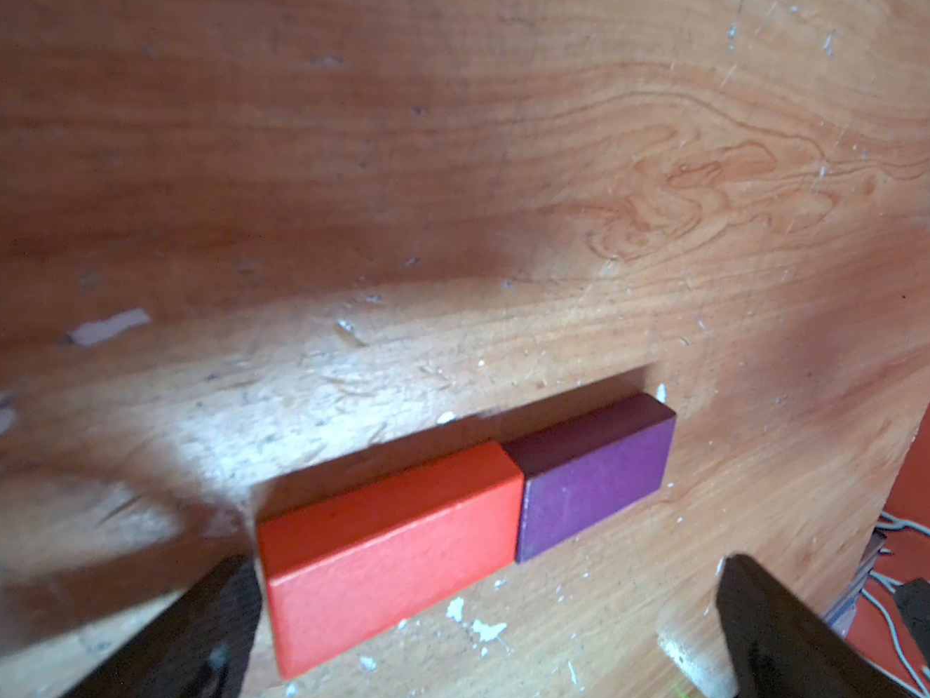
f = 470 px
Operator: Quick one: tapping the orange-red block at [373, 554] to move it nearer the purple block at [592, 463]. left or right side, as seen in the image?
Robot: left
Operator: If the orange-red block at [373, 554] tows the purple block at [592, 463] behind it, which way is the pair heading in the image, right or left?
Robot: left
